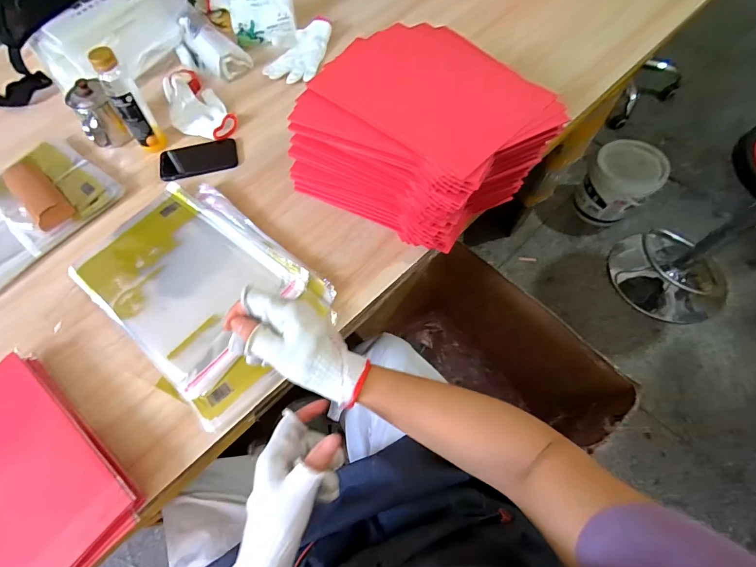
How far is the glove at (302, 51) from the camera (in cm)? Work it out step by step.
Endpoints: (326, 19), (271, 79)
True span ≈ 18.4 cm
Apparent span = √((326 - 271)² + (79 - 19)²) = 81 px
Focal length ≈ 370 px
Depth = focal length × true span / apparent span = 370 × 18.4 / 81 = 84.0 cm
